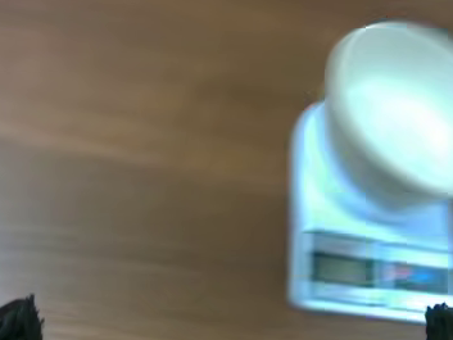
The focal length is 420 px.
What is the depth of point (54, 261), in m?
0.297
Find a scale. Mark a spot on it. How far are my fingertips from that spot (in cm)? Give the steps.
Where the fingertips would meet: at (239, 325), depth ≈ 9.5 cm
Scale: at (377, 261), depth ≈ 34.7 cm
Forward = object depth - fingertip depth = 34.7 - 9.5 = 25.2 cm
Right of the fingertips ≈ 11.3 cm
Down from the fingertips ≈ 3.6 cm
Total distance = √(forward² + right² + down²) = √(25.2² + 11.3² + 3.6²) = 27.9 cm
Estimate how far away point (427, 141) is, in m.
0.394
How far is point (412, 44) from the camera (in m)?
0.377
